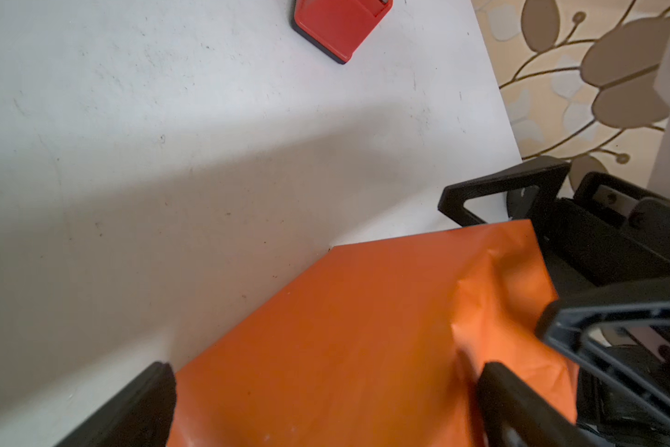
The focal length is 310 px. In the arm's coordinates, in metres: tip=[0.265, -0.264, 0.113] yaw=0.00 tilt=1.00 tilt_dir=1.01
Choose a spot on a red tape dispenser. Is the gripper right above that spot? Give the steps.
Red tape dispenser: at (342, 1)
Going straight down, the gripper lands at: (325, 383)
Error right in the image ≈ 0.054 m
Error up in the image ≈ 0.226 m
Image right, in the arm's axes = (cos(yaw), sin(yaw)) = (cos(0.00), sin(0.00)) = (1.000, 0.000)
Image up, in the arm's axes = (-sin(yaw), cos(yaw)) = (0.000, 1.000)
Move = error right × image right + error up × image up = 0.054 × (1.000, 0.000) + 0.226 × (0.000, 1.000) = (0.054, 0.226) m
Target = tip + move = (0.265, -0.264) + (0.054, 0.226) = (0.319, -0.038) m
Length of the move = √(0.054² + 0.226²) = 0.232 m
Lined up (within 0.02 m)? 0.232 ≥ 0.02, so no
